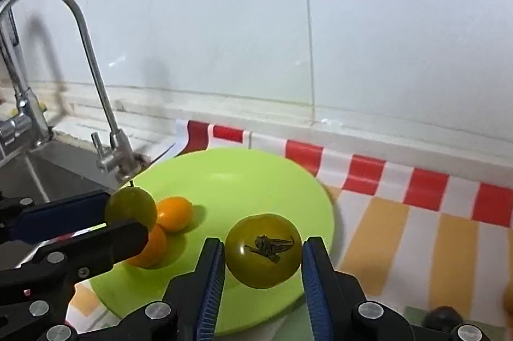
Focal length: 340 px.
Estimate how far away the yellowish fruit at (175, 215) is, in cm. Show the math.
Physical span ≈ 3.1 cm
Endpoints: (175, 196), (175, 232)
Span in pixels = 232 − 196 = 36 px
Distance = focal length × physical span / span in pixels = 340 × 3.1 / 36 = 29.3 cm
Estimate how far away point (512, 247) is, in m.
0.23
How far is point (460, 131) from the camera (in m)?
0.28
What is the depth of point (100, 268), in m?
0.12
